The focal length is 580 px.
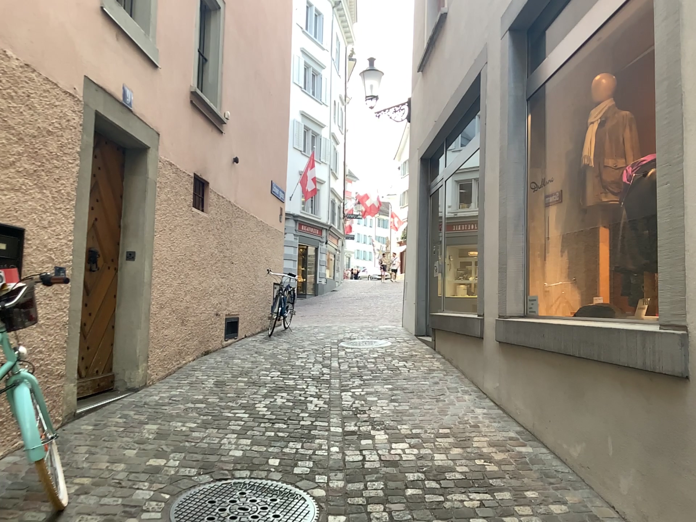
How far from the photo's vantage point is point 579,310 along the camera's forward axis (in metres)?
4.34

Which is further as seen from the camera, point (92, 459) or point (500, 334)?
point (500, 334)

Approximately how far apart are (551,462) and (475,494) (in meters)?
0.66

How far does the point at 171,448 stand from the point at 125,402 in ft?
3.90

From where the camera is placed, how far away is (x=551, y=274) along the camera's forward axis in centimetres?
455

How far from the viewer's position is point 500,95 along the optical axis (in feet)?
15.4

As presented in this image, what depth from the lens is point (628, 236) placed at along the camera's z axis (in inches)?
145

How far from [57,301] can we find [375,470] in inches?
89.9

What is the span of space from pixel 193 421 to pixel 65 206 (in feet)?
5.52

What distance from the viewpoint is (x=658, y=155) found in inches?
96.6

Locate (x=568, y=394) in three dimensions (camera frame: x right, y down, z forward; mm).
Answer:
(1286, 757, 3301)

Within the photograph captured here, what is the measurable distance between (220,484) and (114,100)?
3116mm

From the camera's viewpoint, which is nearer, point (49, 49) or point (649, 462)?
point (649, 462)

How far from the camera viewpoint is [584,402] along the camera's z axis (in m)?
3.09

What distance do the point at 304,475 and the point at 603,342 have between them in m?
1.72

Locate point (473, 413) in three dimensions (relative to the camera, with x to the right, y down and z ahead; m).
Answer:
(0.98, 1.14, 4.36)

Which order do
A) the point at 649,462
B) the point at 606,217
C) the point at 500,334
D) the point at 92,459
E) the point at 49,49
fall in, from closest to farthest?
the point at 649,462, the point at 92,459, the point at 49,49, the point at 606,217, the point at 500,334

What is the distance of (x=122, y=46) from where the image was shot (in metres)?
4.78

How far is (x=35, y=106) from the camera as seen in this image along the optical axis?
342cm

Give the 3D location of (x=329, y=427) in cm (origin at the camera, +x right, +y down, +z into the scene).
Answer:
(-9, 116, 408)

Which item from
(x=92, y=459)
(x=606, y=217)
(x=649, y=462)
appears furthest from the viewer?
(x=606, y=217)

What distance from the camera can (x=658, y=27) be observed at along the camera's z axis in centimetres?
252

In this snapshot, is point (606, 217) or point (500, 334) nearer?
point (606, 217)
